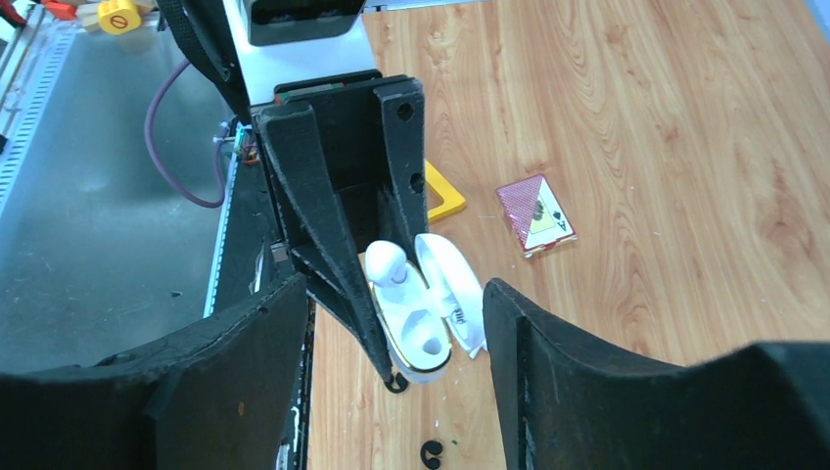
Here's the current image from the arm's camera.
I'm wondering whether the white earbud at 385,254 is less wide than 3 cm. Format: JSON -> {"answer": true}
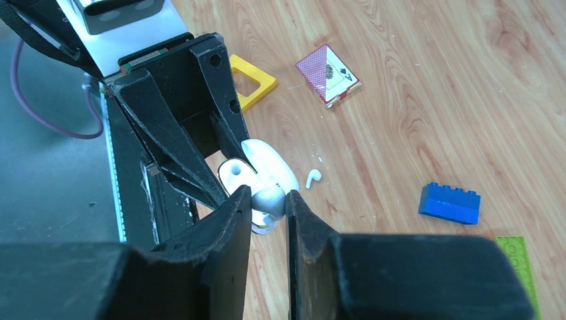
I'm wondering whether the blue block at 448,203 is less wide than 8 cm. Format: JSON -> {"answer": true}
